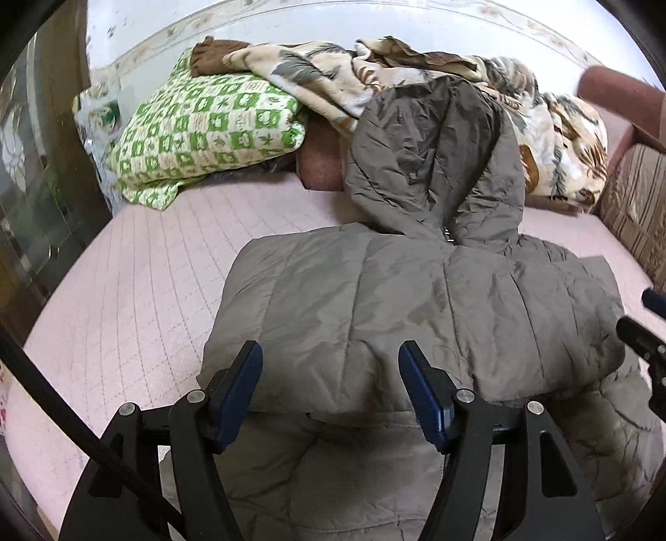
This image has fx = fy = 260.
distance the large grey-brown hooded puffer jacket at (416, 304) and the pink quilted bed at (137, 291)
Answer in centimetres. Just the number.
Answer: 36.1
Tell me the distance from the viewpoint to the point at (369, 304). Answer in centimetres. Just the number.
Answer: 17.8
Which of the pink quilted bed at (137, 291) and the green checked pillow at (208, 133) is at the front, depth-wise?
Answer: pink quilted bed
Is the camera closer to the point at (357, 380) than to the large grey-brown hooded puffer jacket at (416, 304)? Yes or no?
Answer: yes
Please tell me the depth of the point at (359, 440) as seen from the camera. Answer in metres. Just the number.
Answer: 0.144
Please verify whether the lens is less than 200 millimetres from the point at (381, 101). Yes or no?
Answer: no
